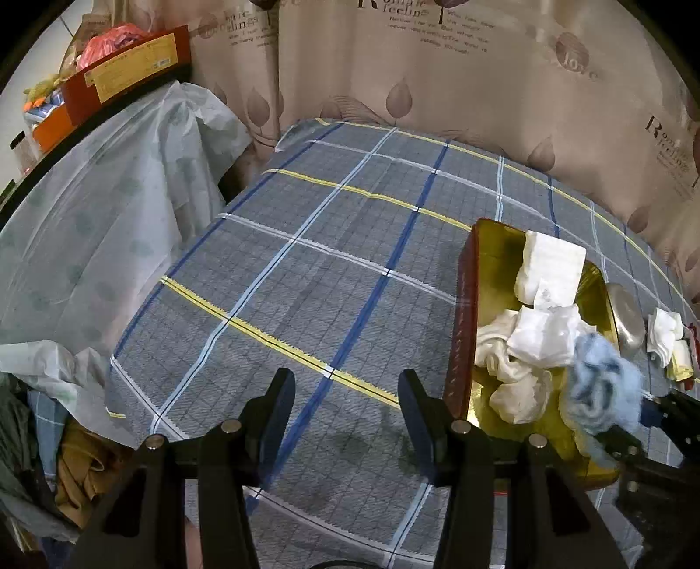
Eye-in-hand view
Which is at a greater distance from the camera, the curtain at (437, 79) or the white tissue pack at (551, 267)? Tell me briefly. Looks like the curtain.
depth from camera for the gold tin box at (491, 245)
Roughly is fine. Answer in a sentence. It's about 25 centimetres away.
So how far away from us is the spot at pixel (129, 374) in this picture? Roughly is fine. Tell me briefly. Roughly 19 centimetres.
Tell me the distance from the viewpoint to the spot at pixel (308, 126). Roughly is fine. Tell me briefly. 45 centimetres, roughly.
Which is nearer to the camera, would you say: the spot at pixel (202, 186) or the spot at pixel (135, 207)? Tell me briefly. Going with the spot at pixel (135, 207).
